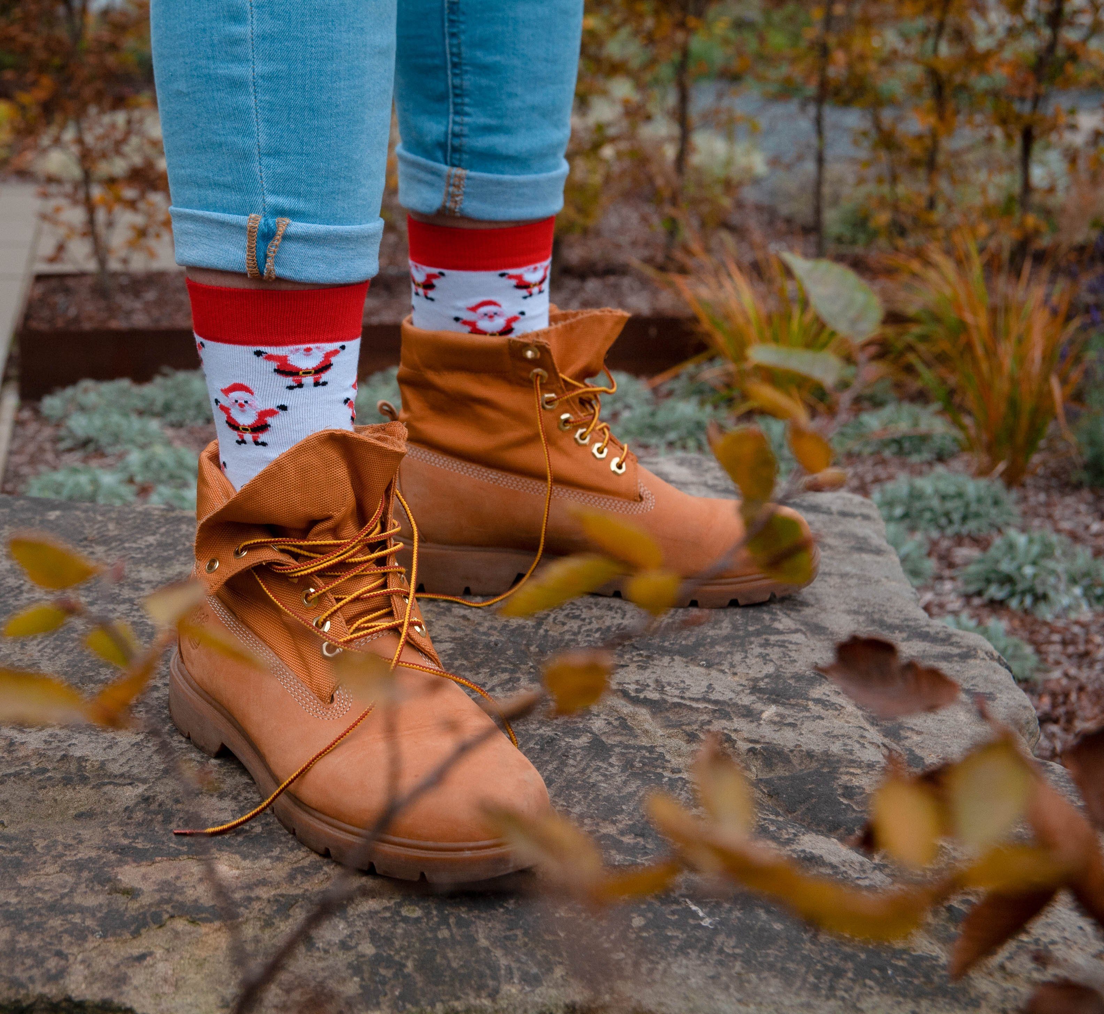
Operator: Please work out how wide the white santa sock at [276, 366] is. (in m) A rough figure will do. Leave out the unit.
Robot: 0.10
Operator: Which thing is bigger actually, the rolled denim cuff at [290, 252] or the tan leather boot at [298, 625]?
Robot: tan leather boot
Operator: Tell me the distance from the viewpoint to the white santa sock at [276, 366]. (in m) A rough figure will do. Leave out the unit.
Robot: 0.87
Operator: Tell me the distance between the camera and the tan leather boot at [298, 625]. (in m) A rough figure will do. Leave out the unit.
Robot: 0.88
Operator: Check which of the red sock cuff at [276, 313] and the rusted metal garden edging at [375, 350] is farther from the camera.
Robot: rusted metal garden edging
